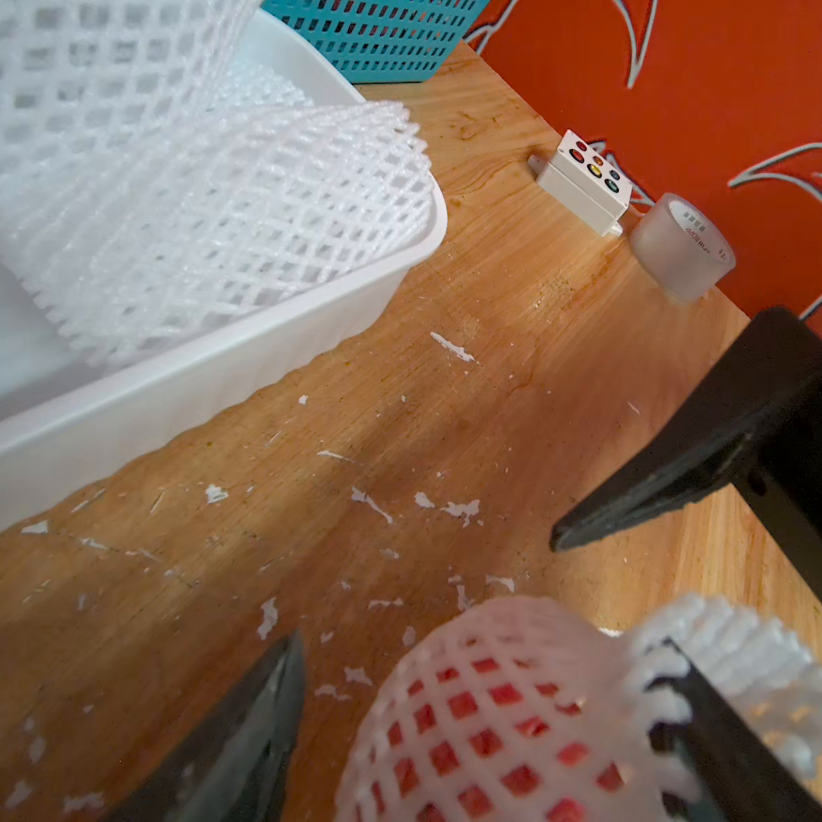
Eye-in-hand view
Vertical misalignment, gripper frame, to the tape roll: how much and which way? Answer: Up 1.1 cm.
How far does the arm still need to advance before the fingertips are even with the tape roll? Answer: Approx. 37.8 cm.
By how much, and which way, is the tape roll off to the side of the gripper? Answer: Right 19.0 cm.
